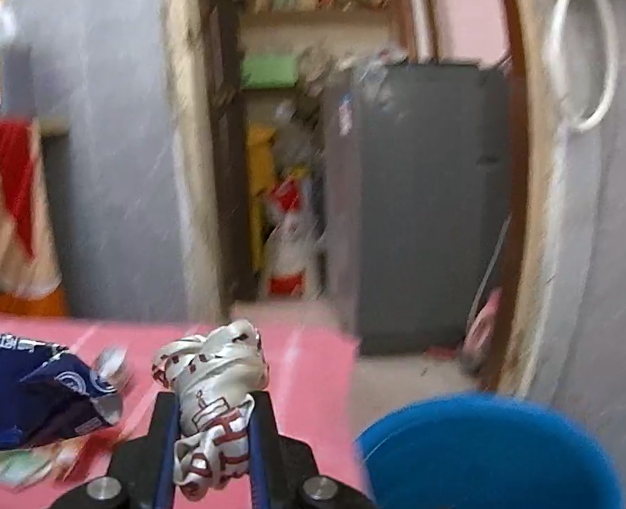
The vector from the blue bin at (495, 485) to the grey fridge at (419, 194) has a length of 83.0cm.
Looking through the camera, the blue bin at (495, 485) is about 40.2cm away.
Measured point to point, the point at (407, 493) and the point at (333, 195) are 110.4cm apart.
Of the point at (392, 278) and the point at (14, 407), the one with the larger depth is the point at (392, 278).
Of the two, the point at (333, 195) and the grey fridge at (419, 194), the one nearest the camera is the grey fridge at (419, 194).
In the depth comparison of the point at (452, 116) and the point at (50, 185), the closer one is the point at (50, 185).
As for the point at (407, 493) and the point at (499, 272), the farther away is the point at (499, 272).
